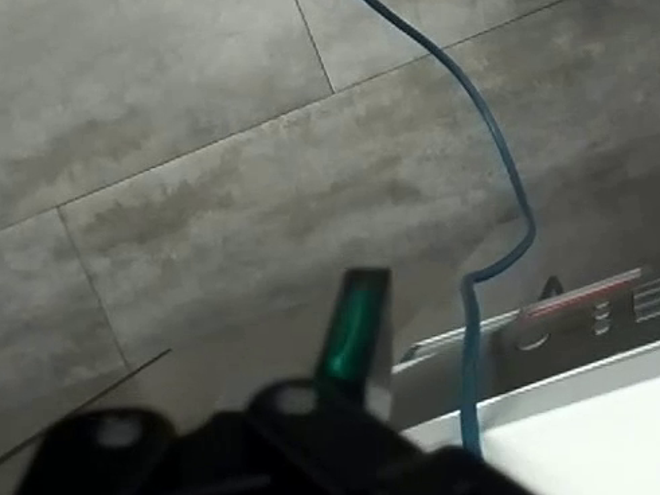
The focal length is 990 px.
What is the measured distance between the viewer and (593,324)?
0.52m

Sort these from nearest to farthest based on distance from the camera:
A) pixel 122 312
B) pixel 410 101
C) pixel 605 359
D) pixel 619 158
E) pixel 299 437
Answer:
pixel 299 437 < pixel 605 359 < pixel 619 158 < pixel 410 101 < pixel 122 312

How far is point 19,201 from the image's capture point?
1.55 metres

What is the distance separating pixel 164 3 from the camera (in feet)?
4.61

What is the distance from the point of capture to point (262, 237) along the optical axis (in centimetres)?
142.4

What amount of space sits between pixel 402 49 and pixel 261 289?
1.313ft

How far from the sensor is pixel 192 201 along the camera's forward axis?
1450mm

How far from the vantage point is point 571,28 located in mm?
1221

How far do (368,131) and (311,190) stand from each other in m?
0.12

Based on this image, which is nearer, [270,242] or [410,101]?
[410,101]

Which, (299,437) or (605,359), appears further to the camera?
(605,359)

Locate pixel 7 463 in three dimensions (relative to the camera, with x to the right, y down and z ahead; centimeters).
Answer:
(-28.9, 19.6, 95.8)

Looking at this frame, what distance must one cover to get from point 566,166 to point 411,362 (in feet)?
2.34

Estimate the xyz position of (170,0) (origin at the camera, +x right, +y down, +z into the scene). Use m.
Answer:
(-0.218, -0.343, 1.402)

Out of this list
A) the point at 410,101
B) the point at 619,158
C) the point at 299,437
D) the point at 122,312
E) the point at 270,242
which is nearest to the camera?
the point at 299,437

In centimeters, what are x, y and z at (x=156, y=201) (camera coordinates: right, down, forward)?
(-24.5, -6.8, 147.0)

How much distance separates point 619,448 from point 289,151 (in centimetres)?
99.2

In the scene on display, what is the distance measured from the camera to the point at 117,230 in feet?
4.92

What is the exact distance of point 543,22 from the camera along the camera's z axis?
1.23 m

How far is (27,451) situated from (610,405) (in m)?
0.69

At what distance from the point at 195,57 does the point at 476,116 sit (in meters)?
0.41

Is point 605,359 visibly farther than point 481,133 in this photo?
No

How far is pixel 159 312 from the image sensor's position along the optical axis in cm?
150.1
